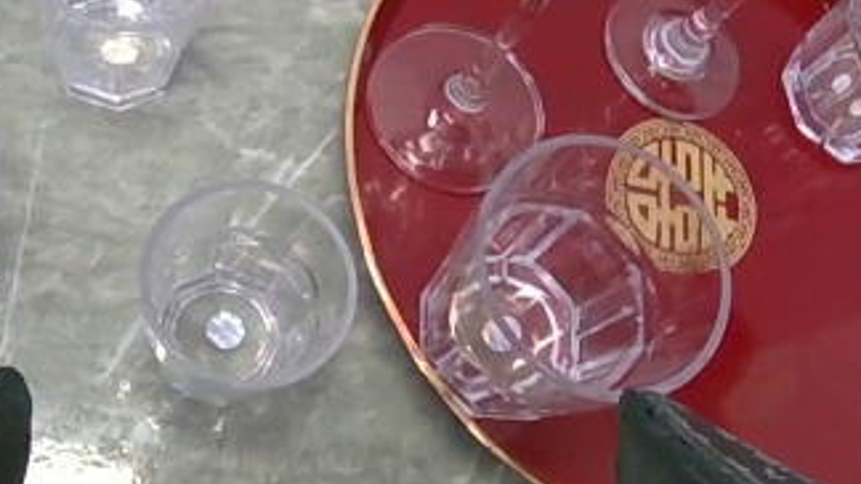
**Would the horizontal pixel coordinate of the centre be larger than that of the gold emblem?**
no

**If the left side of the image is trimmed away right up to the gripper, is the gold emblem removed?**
no

